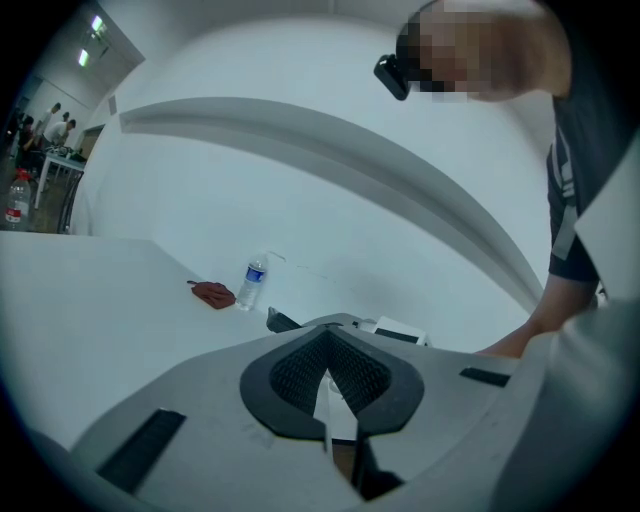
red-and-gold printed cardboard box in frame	no
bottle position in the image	column 252, row 283
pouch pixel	column 212, row 295
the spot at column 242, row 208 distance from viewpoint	51.6cm
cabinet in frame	no
